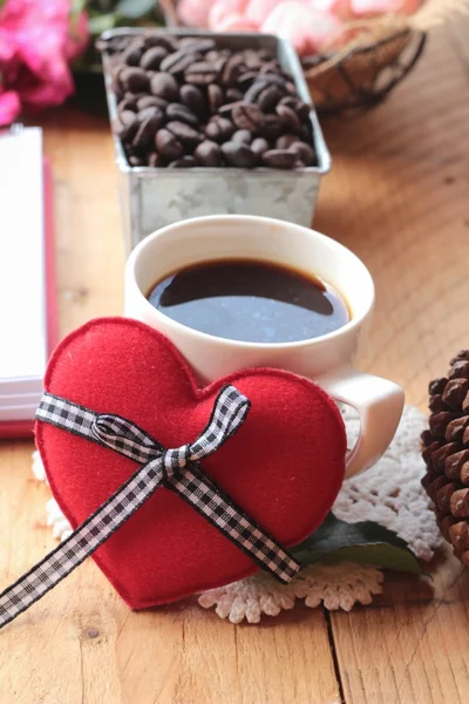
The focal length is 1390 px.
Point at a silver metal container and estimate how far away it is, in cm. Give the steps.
Pixel: (217, 183)
Edge pixels: (121, 200), (320, 129)
Size in the image = √((320 - 121)² + (200 - 129)²) = 211 px
Real size ≈ 8.6 cm
Depth = focal length × real size / size in the image = 1390 × 8.6 / 211 = 56.7 cm
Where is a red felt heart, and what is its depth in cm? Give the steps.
Pixel: (175, 414)
Edge pixels: (46, 388), (327, 510)
Size in the image = √((327 - 46)² + (510 - 388)²) = 306 px
Real size ≈ 9.7 cm
Depth = focal length × real size / size in the image = 1390 × 9.7 / 306 = 44.1 cm
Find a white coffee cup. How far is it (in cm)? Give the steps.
Pixel: (278, 356)
Edge pixels: (156, 231), (402, 405)
Size in the image = √((402 - 156)² + (405 - 231)²) = 301 px
Real size ≈ 9.9 cm
Depth = focal length × real size / size in the image = 1390 × 9.9 / 301 = 45.7 cm
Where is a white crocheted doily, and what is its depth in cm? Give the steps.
Pixel: (353, 505)
Edge pixels: (54, 536), (427, 501)
Size in the image = √((427 - 54)² + (536 - 501)²) = 375 px
Real size ≈ 12.8 cm
Depth = focal length × real size / size in the image = 1390 × 12.8 / 375 = 47.4 cm
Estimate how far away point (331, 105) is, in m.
0.678
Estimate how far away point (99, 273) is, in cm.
59.0
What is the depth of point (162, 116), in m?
0.567
